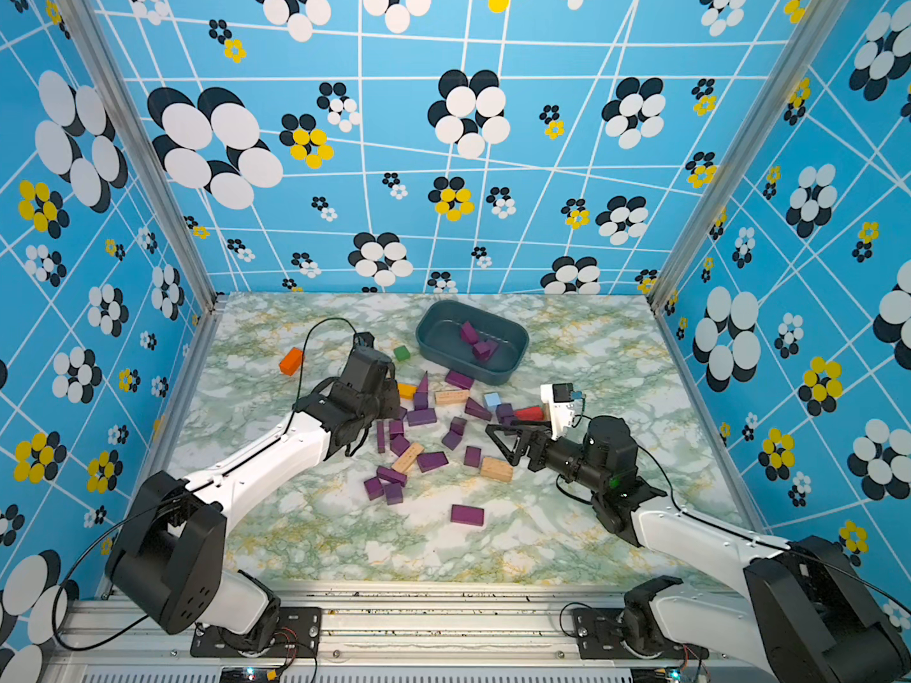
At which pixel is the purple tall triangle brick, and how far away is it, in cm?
(421, 404), 100.8 cm
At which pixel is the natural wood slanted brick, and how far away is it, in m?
(402, 466), 0.926 m
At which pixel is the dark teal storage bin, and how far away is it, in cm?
(512, 337), 110.3 cm
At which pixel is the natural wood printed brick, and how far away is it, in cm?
(444, 397), 102.5 cm
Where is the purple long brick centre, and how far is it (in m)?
(428, 462), 0.925 m
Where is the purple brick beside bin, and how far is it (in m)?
(455, 379), 1.063 m
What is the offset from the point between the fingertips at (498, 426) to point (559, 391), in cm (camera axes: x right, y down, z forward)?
8.2, -7.1, -8.0
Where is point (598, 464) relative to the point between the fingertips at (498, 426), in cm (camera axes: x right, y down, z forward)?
11.4, 2.6, -15.4
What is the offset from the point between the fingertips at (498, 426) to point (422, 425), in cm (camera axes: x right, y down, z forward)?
-13.0, 2.7, 16.3
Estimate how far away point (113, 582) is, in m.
0.451
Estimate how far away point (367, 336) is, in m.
0.781
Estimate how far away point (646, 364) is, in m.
1.098
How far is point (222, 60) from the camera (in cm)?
83.3
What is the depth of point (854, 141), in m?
0.719
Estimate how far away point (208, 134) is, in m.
0.935
